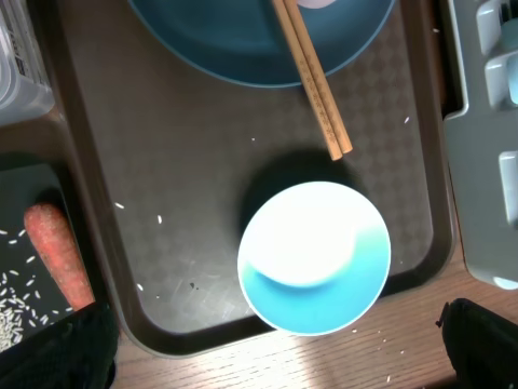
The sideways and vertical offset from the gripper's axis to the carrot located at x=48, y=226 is 162mm to the left and 56mm down.
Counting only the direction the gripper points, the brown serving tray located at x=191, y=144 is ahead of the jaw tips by 201mm.
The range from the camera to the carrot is 247mm.
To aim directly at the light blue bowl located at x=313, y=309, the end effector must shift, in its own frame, down.
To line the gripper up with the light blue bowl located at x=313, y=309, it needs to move 31mm to the right.
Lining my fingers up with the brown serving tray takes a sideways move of 68mm to the left.
